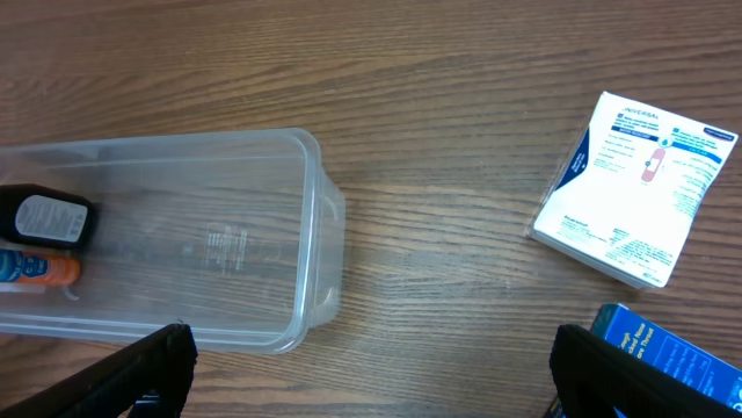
Prompt: Say whether the white box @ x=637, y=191 is less than 10 centimetres from the pincer tips. Yes or no?
Response: No

